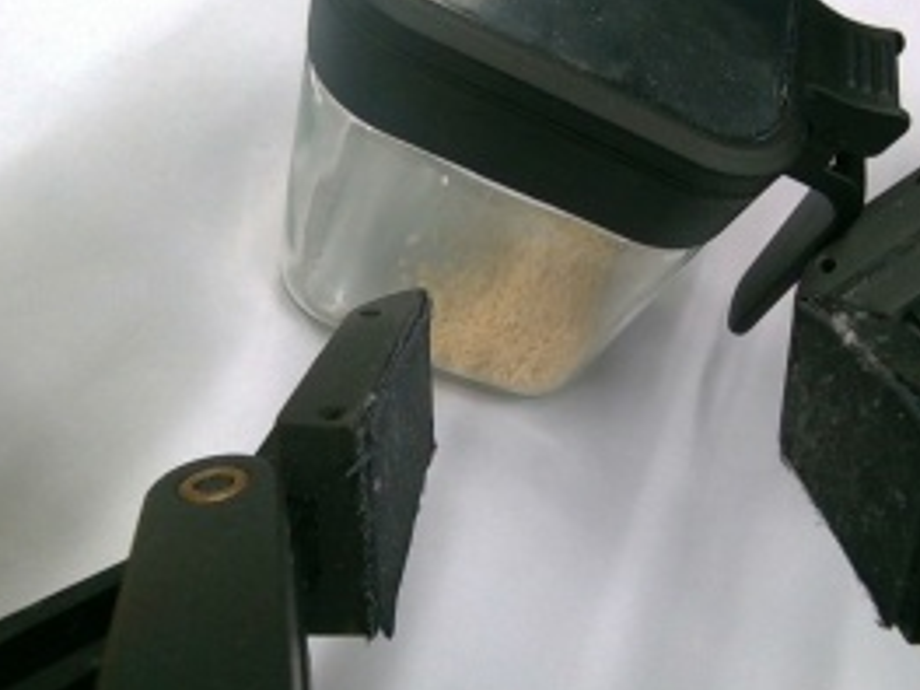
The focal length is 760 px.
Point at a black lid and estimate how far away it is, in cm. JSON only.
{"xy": [564, 50], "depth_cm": 11.0}
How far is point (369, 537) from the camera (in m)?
0.077
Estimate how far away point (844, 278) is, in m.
0.148
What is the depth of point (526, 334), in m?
0.153
